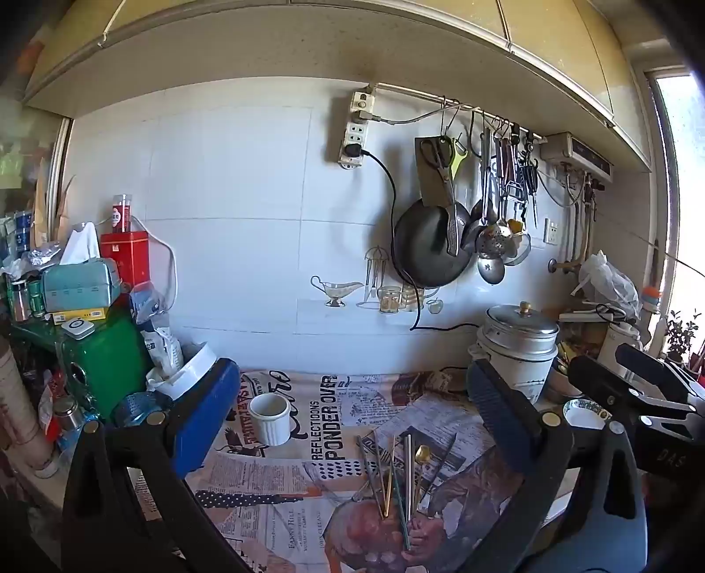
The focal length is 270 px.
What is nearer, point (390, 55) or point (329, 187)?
point (390, 55)

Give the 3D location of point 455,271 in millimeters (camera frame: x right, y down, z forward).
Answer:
(266, -32, 668)

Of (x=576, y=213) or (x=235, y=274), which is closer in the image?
(x=235, y=274)

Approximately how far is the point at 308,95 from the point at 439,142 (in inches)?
13.56

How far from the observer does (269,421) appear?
473 mm

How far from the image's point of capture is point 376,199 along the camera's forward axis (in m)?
0.65

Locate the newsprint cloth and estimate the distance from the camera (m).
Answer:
(263,485), 0.387 m

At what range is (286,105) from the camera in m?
0.55

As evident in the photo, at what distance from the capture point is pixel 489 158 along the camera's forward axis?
22.50 inches

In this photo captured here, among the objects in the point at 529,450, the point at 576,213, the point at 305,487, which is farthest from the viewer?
the point at 576,213

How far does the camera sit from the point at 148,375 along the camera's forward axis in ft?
1.58

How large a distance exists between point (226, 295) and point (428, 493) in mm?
652

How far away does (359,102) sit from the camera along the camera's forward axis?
0.54m

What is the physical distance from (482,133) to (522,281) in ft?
1.63

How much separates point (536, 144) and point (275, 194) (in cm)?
84.7

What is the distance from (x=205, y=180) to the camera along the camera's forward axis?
568 mm

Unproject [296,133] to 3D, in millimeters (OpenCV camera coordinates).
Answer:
(-137, -367, 578)

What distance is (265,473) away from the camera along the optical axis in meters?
0.42
